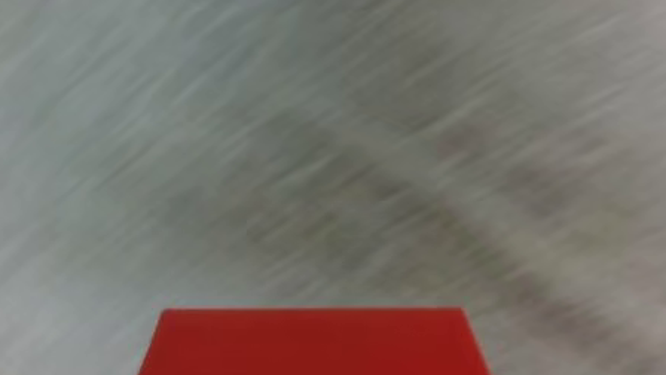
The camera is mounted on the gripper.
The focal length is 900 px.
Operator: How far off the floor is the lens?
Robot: 286 millimeters
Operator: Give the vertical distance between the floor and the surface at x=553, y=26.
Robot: 0 millimeters
